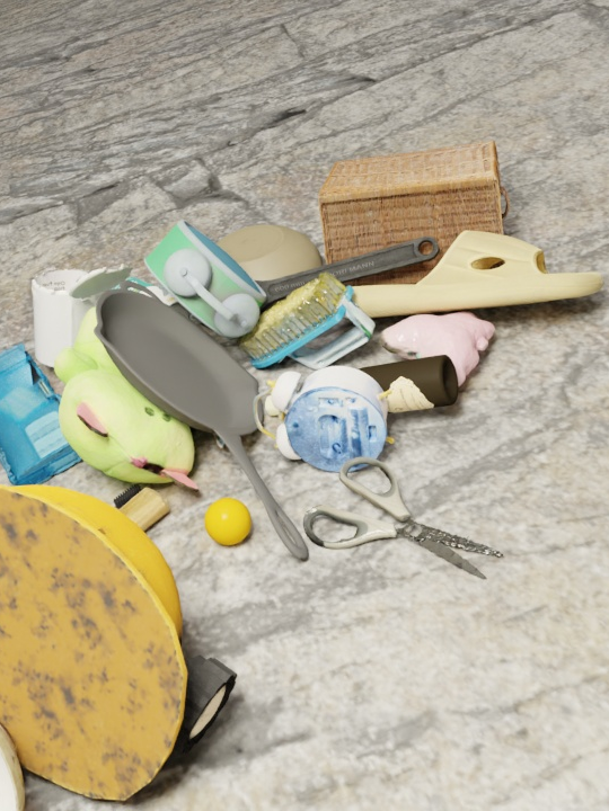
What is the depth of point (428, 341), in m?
0.955
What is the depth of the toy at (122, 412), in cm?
98.5
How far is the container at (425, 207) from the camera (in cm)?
112.2
